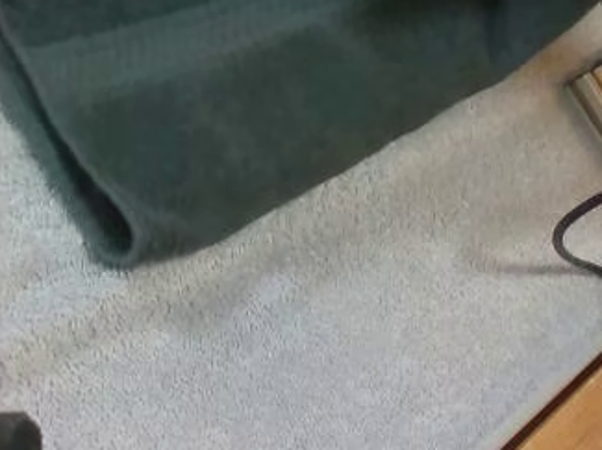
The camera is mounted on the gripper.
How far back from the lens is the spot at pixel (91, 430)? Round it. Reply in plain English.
About 0.40 metres.
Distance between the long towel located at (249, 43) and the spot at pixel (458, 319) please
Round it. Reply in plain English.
Somewhere around 0.16 metres.
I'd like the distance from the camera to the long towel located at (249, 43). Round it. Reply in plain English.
It's about 0.50 metres away.
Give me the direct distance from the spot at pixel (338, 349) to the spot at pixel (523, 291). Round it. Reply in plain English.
That's roughly 0.12 metres.
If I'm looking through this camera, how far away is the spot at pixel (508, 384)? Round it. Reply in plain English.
It's 0.52 metres away.
